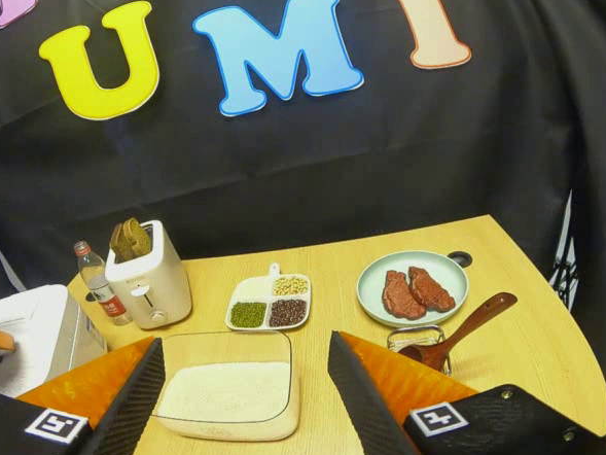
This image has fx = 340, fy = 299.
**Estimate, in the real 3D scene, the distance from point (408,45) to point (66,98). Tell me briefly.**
~875 mm

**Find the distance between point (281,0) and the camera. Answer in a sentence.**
I'd say 590 mm.

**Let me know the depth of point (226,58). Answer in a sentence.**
The depth is 649 mm.

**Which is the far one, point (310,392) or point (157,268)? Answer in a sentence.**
Point (157,268) is the more distant one.

